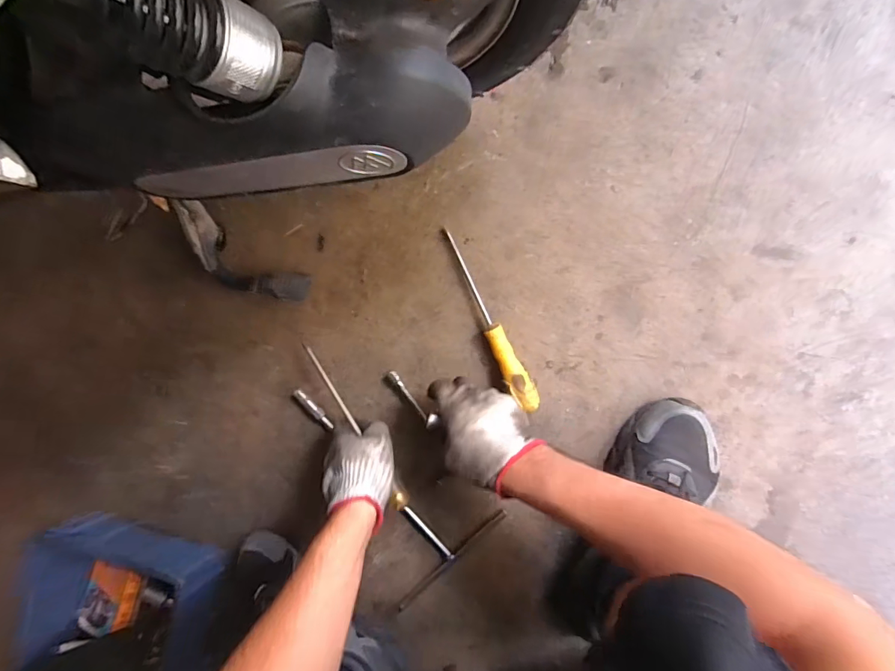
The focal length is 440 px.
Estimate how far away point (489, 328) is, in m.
0.521
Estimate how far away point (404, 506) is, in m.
0.573
